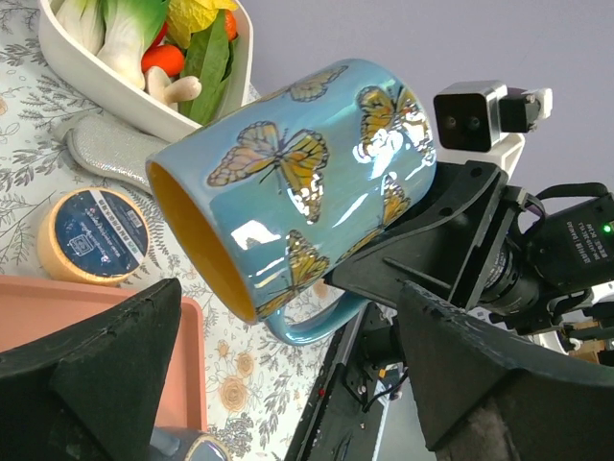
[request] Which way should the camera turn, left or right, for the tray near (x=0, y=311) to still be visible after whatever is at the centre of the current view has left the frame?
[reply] Left
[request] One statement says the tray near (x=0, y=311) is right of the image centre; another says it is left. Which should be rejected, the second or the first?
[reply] The first
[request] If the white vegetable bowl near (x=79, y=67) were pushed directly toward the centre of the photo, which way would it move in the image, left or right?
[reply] Right
